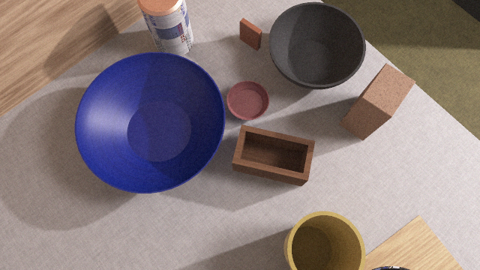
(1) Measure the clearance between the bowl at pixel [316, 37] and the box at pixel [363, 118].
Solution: 1.0 inches
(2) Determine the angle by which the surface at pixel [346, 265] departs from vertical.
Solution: 5 deg
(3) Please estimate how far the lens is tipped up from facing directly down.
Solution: 17 deg
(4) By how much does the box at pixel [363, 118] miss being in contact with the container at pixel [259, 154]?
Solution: 2.7 inches
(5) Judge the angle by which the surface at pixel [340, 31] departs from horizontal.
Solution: 58 deg
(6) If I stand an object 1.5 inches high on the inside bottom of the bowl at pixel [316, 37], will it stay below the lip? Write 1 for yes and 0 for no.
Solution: 1
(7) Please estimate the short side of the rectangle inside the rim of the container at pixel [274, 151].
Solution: 1.6 inches
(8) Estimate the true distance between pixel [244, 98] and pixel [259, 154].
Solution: 3.8 inches
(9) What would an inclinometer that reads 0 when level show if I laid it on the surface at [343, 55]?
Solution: 50 deg
